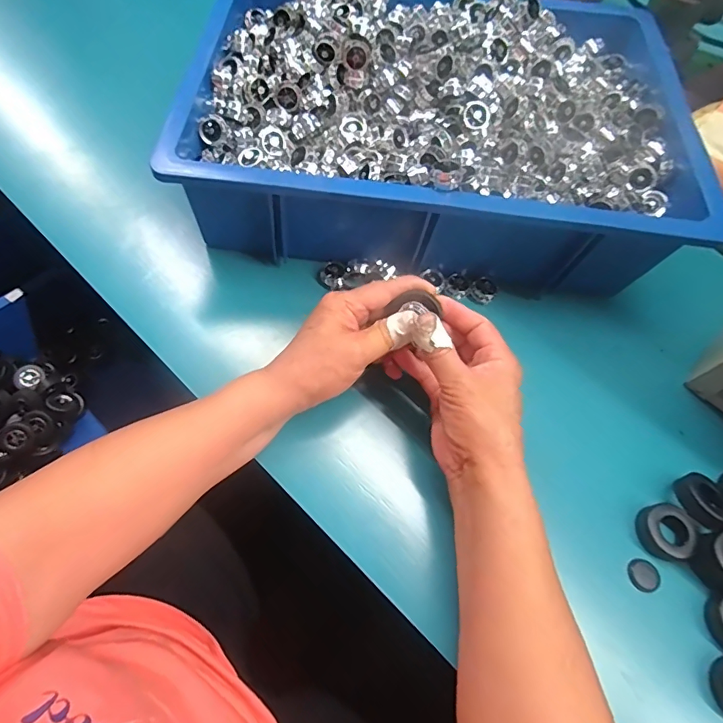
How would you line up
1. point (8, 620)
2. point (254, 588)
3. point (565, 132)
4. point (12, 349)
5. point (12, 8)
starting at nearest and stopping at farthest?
point (8, 620) → point (565, 132) → point (254, 588) → point (12, 349) → point (12, 8)

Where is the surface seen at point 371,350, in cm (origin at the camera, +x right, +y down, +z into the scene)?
(0.6, -0.8, 33.1)

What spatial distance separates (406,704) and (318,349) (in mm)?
372

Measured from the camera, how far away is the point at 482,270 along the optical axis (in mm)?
457

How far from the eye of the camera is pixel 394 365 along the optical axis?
0.39 meters

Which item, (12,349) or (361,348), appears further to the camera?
(12,349)

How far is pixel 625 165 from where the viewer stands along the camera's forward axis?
0.43 metres

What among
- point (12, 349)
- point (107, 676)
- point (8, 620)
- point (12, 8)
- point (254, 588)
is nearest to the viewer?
point (8, 620)

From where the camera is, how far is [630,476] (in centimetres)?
40.5

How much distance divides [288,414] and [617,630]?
0.27 meters

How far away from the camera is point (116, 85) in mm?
928

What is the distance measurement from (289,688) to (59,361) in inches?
20.22

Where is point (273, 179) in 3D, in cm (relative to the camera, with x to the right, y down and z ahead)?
(-6.9, -14.0, 34.0)

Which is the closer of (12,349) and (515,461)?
(515,461)

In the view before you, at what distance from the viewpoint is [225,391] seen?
328mm

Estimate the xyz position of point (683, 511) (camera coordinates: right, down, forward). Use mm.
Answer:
(241, 112, 379)

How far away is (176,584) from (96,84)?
3.314 ft

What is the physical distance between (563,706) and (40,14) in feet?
4.09

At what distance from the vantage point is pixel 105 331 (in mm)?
645

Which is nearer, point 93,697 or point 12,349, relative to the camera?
point 93,697

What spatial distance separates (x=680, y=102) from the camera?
461 mm

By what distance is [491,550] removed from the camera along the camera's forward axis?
295mm

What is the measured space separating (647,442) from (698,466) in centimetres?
3.9
